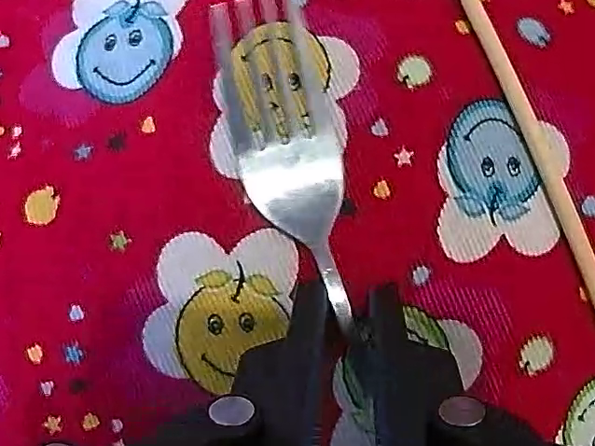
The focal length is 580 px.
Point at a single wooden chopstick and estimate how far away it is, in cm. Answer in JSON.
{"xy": [558, 201], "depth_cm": 13.4}
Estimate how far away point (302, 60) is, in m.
0.14
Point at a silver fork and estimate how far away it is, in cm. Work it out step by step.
Location: (284, 128)
Opposite edges: (236, 176), (342, 153)
Size in pixels = √((342 − 236)² + (176 − 153)²) = 108 px
Real size ≈ 2.5 cm
Distance = focal length × real size ÷ size in pixels = 580 × 2.5 ÷ 108 = 13.4 cm
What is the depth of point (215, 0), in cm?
14.3
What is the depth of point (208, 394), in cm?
11.6
